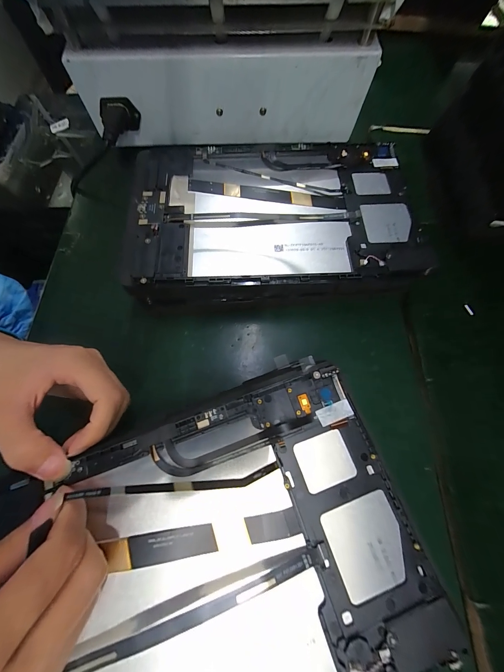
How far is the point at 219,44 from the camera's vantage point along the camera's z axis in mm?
208

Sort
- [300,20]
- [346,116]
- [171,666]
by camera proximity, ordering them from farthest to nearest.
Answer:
[346,116] > [300,20] > [171,666]

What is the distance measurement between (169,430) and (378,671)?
0.497 feet

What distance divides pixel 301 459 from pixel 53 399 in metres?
0.201

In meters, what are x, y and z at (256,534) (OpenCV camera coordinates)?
(0.001, 0.109, 0.157)

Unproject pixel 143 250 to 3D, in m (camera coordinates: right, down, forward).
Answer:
(-0.089, -0.072, 0.198)

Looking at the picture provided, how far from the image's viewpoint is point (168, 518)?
0.155 meters

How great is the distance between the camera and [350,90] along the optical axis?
0.792 feet

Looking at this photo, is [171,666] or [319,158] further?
[319,158]

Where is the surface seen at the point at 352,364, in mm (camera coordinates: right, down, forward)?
(88, 22, 237)

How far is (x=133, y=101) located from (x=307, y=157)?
0.197 meters

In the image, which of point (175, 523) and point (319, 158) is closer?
point (175, 523)

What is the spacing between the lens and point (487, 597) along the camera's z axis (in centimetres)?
19.2

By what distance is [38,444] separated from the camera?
5.85 inches

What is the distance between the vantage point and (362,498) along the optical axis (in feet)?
0.541

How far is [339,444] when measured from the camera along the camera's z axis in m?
0.172

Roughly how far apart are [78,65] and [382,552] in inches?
17.65

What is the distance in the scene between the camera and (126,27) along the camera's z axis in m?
0.195

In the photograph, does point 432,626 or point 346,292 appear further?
point 346,292

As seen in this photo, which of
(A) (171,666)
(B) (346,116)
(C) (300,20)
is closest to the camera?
(A) (171,666)

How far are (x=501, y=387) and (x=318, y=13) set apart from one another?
13.84 inches

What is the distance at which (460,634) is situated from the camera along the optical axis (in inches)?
5.93

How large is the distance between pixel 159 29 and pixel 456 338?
14.88 inches
